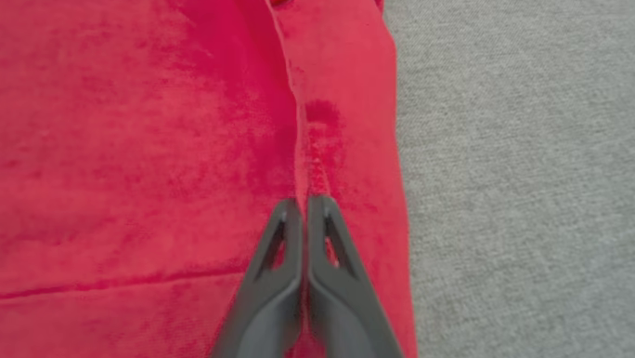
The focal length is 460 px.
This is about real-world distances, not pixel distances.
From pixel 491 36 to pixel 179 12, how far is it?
11.4cm

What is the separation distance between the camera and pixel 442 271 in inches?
4.50

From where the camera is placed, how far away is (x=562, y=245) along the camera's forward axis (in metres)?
0.123

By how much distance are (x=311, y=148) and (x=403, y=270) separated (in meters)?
0.036

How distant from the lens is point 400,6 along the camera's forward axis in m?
0.181

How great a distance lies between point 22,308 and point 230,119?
61mm

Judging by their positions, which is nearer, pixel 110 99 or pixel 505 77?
pixel 110 99

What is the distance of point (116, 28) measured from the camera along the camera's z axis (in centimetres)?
11.0

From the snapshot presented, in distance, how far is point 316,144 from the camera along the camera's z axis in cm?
11.5

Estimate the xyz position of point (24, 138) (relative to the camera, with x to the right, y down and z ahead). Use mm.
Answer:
(-63, -9, 93)

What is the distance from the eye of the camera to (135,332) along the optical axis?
86mm

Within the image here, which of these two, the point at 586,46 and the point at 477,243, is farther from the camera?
the point at 586,46

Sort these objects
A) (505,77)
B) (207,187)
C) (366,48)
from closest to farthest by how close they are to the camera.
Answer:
1. (207,187)
2. (366,48)
3. (505,77)

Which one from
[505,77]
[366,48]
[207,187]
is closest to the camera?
[207,187]

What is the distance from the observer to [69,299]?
8.6 centimetres

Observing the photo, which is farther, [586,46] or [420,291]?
[586,46]

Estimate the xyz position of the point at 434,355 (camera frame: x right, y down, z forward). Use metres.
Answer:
(0.026, 0.039, 0.103)

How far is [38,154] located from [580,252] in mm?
133

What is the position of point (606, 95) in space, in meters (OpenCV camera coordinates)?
(0.097, -0.028, 0.158)

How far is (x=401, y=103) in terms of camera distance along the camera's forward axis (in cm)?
14.7

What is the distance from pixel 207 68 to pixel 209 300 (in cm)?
6.1

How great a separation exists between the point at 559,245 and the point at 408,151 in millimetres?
46

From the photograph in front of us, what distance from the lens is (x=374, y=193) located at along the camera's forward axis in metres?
0.110
